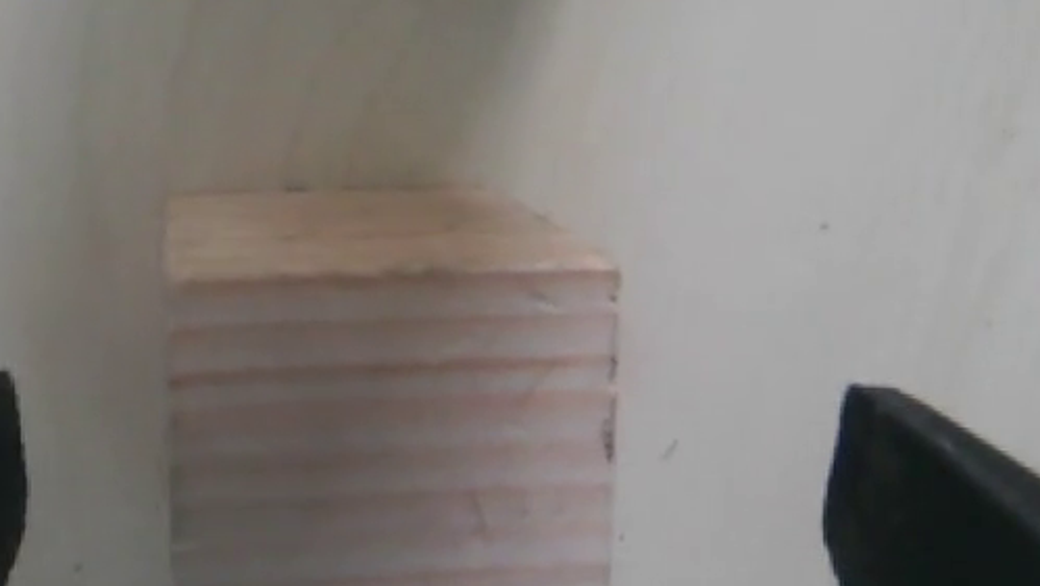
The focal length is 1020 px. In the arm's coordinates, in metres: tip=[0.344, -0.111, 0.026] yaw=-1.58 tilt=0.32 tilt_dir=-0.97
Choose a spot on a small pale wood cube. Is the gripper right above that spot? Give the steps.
Small pale wood cube: pixel (394, 357)
Going straight down, the gripper lands at: (443, 454)
Error right in the image ≈ -0.007 m
Error up in the image ≈ 0.014 m
Image right, in the arm's axes = (cos(yaw), sin(yaw)) = (cos(-1.58), sin(-1.58)) = (-0.009, -1.000)
Image up, in the arm's axes = (-sin(yaw), cos(yaw)) = (1.000, -0.009)
Move = error right × image right + error up × image up = -0.007 × (-0.009, -1.000) + 0.014 × (1.000, -0.009) = (0.014, 0.007) m
New position = tip + move = (0.344, -0.111) + (0.014, 0.007) = (0.358, -0.104) m
Distance to move = √(0.014² + 0.007²) = 0.016 m
Lined up (within 0.02 m)? 0.016 < 0.02, so yes
